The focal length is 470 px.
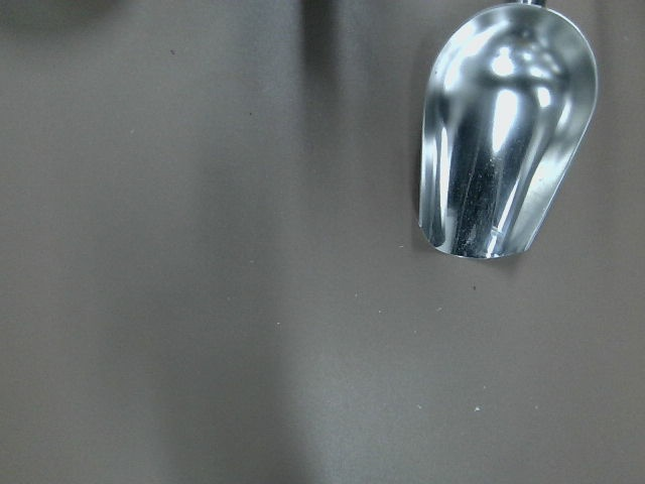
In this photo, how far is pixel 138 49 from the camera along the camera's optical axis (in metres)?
0.306

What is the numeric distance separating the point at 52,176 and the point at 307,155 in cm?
16.8

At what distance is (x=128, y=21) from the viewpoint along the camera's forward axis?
306mm

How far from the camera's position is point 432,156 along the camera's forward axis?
0.937 feet

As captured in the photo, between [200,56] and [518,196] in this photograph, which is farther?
[200,56]

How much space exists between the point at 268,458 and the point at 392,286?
14.0 cm

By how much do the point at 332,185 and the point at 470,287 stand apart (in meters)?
0.114

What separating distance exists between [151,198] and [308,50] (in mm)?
141

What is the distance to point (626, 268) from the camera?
0.308 meters

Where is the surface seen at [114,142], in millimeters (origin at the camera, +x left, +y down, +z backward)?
(137, -64, -306)

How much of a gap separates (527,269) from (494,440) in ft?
0.377

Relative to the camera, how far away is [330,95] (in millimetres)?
306

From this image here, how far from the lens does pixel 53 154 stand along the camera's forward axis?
30.6 centimetres

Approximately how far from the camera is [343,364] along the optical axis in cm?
30.7

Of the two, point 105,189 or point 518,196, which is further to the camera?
point 105,189

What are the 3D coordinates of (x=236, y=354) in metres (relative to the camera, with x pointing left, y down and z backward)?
(0.058, 0.075, -0.307)

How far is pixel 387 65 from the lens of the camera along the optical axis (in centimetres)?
30.6

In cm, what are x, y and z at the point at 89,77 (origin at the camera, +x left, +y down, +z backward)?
(15.4, -10.7, -30.6)

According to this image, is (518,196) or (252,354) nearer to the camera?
(518,196)

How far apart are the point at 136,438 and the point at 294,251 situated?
162mm

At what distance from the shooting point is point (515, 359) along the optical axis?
308 millimetres
